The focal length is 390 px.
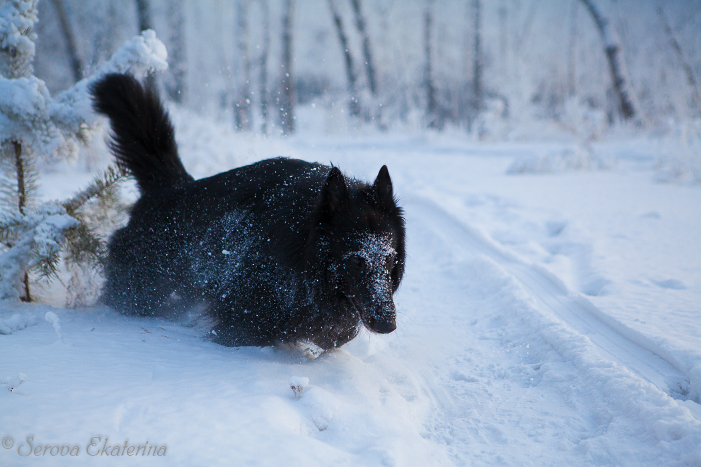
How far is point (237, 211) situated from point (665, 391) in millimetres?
2738

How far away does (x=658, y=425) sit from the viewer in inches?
69.2

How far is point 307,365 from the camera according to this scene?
2455 millimetres

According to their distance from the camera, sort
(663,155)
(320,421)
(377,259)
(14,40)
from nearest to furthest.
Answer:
1. (320,421)
2. (377,259)
3. (14,40)
4. (663,155)

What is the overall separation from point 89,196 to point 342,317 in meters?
2.29

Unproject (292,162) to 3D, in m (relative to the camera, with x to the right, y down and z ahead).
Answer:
(-0.43, -0.52, 2.86)

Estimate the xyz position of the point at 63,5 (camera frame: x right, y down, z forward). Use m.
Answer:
(-10.10, -8.04, 13.66)

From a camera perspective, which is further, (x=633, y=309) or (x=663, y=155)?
(x=663, y=155)

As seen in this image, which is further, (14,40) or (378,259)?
(14,40)

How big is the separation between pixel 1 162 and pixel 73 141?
481 mm

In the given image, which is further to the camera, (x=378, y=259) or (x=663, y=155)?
(x=663, y=155)

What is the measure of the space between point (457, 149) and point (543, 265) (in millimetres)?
9907

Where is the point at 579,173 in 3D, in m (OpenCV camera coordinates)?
(5.25, -1.38, 8.91)

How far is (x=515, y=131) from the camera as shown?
15.8 metres

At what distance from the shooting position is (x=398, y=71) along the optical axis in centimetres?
3222

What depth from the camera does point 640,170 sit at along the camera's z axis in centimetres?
870

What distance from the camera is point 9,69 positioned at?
2.81 metres

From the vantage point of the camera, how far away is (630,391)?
200cm

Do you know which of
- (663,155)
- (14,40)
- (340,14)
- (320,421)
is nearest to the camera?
(320,421)

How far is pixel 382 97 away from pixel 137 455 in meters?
20.0

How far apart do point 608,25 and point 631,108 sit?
9.99 ft

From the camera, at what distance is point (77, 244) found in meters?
2.93

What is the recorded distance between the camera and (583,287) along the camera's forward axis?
3.50 m
